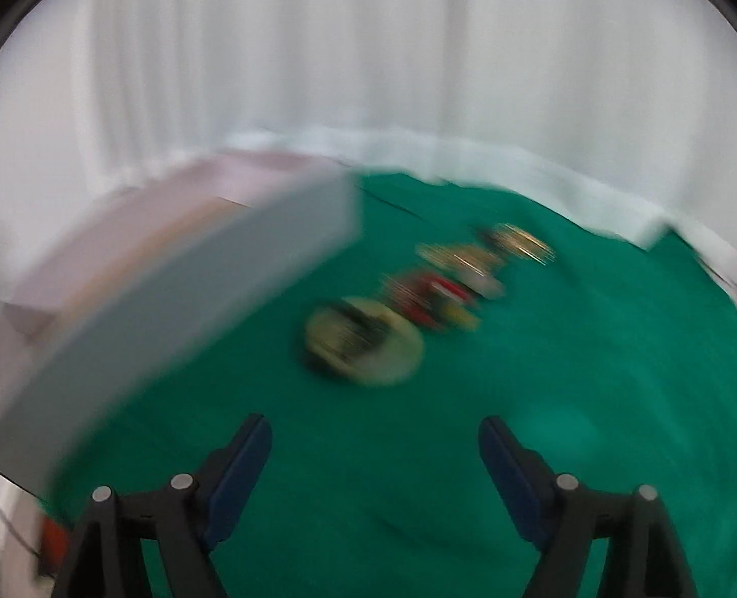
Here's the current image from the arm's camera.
1. So is the point at (x=143, y=456) further from the camera than 40 cm, would you say?
a) No
b) Yes
a)
2. Of the two, the point at (x=221, y=362) and the point at (x=538, y=501), which one is farther back?
a) the point at (x=221, y=362)
b) the point at (x=538, y=501)
a)
3. Say the depth of the point at (x=500, y=306).
a) 28.5 cm
b) 9.5 cm
c) 13.7 cm
d) 19.7 cm
a)
4. How far does the camera sit from the point at (x=436, y=164)?
a) 24.3 cm
b) 51.9 cm
b)
5. camera to the point at (x=348, y=329) distance pls
a) 12.9 cm
b) 50.7 cm
c) 25.6 cm
c)
6. What is the direct line distance between the point at (x=538, y=501) and the point at (x=221, y=362)?
a) 11.6 cm
b) 5.5 cm
c) 24.5 cm
d) 2.6 cm
c)
7. If you measured straight from the point at (x=241, y=248) to the point at (x=500, y=306) with a ruler, what would you get?
a) 11.3 cm
b) 24.8 cm
b)
